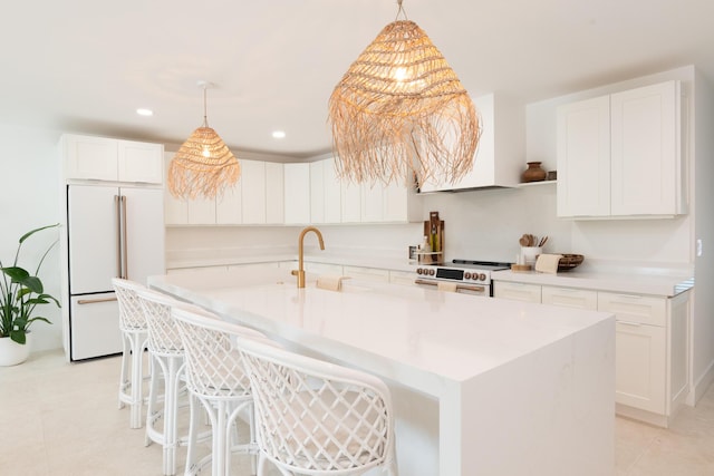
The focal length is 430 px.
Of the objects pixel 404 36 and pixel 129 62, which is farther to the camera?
pixel 129 62

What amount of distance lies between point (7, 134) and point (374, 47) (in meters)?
4.58

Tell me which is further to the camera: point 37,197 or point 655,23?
point 37,197

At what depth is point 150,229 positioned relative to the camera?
4574mm

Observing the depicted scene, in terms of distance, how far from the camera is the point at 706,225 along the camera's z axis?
325 centimetres

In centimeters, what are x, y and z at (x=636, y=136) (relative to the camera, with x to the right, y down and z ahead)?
(196, -71, 303)

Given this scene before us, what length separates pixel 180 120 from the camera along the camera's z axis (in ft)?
14.1

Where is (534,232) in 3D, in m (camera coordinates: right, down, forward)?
(1.62, -0.05, 3.92)

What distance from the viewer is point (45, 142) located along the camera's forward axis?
461 centimetres

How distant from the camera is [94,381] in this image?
3.67 meters

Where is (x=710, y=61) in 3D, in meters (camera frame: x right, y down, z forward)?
(2.41, -1.20, 2.94)

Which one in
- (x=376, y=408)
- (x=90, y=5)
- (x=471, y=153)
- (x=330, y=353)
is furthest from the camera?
(x=90, y=5)

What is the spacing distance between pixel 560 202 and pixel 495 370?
2723mm

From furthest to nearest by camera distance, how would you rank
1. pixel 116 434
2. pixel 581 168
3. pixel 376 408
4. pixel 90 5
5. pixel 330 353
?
pixel 581 168 → pixel 116 434 → pixel 90 5 → pixel 330 353 → pixel 376 408

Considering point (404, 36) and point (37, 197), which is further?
point (37, 197)

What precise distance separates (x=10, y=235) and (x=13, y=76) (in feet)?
6.99

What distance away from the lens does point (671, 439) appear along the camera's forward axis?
2.62m

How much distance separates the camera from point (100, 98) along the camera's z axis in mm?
3586

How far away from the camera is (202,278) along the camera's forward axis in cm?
319

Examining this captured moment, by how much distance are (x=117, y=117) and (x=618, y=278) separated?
4546mm

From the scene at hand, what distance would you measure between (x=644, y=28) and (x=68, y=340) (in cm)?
524

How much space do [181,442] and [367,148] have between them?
185 centimetres

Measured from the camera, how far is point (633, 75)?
319 cm
